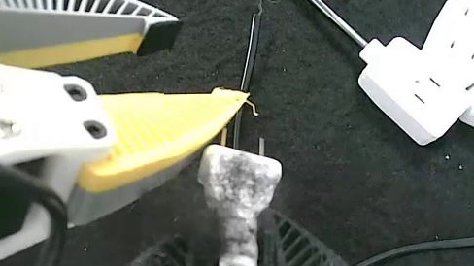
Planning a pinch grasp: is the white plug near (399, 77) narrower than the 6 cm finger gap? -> yes
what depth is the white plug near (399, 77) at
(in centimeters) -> approximately 21.4 cm
